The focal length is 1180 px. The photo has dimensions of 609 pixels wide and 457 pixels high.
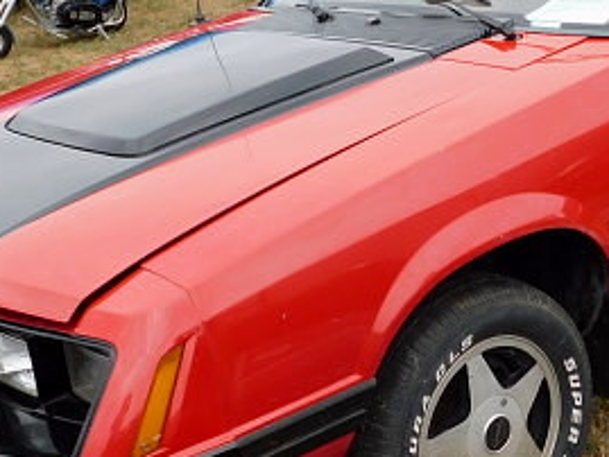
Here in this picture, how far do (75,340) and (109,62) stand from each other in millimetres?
1531

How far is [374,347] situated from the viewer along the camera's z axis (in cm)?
231

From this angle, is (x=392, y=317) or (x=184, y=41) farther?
(x=184, y=41)

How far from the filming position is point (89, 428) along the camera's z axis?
83.6 inches

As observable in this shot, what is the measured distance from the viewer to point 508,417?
2.60 m

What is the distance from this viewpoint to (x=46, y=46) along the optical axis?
396 inches

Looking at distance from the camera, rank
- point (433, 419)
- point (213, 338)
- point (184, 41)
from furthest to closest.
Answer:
point (184, 41)
point (433, 419)
point (213, 338)

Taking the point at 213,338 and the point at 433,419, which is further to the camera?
the point at 433,419

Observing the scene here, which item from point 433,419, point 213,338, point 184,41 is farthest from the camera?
point 184,41

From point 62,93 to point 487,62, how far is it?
3.82 feet

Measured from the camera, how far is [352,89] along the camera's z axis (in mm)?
2764

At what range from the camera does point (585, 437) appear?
275cm

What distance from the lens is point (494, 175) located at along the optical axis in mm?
2483

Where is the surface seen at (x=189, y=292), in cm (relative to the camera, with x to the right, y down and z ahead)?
(-20, 11, 213)

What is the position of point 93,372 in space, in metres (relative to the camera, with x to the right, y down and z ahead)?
(-0.38, 0.26, 2.20)

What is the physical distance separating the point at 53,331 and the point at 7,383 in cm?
23

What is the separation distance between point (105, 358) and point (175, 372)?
0.41 ft

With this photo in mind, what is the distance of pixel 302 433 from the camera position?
225cm

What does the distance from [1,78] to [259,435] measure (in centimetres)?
731

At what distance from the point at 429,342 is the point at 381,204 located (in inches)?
12.0

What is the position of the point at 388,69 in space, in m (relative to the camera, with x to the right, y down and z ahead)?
(0.20, -0.39, 2.84)

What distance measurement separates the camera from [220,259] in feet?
7.18
